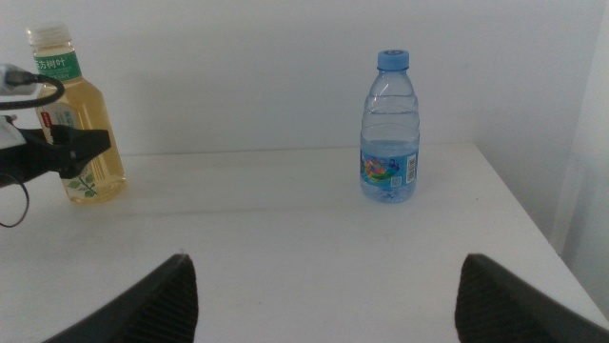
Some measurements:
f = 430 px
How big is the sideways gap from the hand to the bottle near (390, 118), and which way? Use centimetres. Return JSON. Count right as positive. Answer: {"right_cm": 8.4}
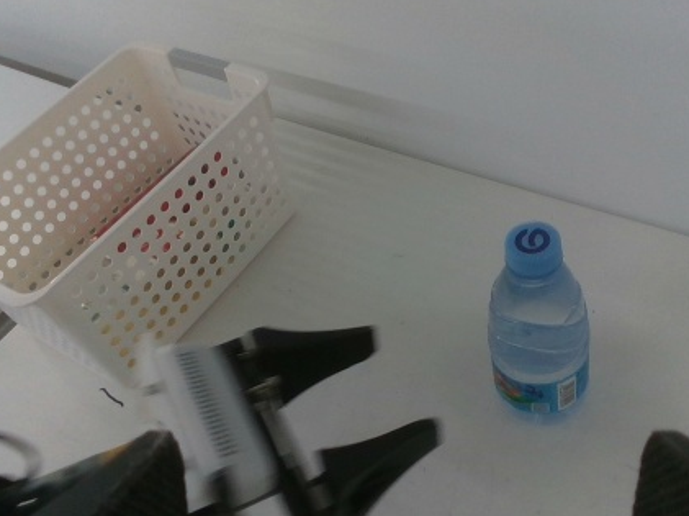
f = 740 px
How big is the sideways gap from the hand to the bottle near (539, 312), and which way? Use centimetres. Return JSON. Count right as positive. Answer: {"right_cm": 9.1}
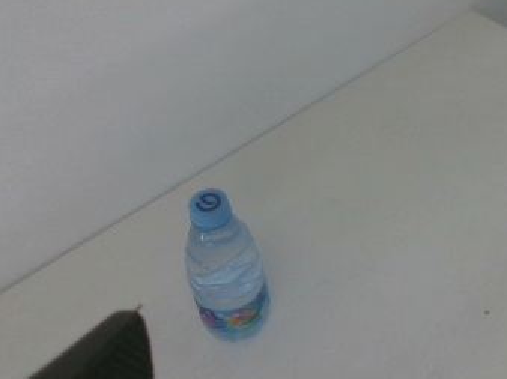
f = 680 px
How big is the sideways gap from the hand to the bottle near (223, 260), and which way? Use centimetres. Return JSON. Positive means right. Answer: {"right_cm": -9.3}
